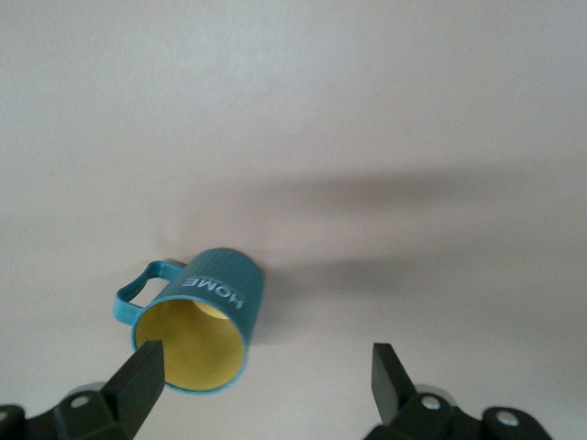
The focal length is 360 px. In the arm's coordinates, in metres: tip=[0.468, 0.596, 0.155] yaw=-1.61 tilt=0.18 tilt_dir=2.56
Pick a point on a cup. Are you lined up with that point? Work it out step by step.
Cup: at (206, 324)
Spot straight below the gripper: (298, 241)
Gap right in the image ≈ -0.081 m
Gap up in the image ≈ -0.072 m
Image right, in the arm's axes = (cos(yaw), sin(yaw)) = (cos(-1.61), sin(-1.61)) = (-0.039, -0.999)
Image up, in the arm's axes = (-sin(yaw), cos(yaw)) = (0.999, -0.039)
Move = gap right × image right + gap up × image up = -0.081 × (-0.039, -0.999) + (-0.072) × (0.999, -0.039) = (-0.069, 0.084) m
New position = tip + move = (0.468, 0.596) + (-0.069, 0.084) = (0.399, 0.680) m
Length of the move = √((-0.069)² + 0.084²) = 0.109 m
Lined up (within 0.02 m)? 0.109 ≥ 0.02, so no
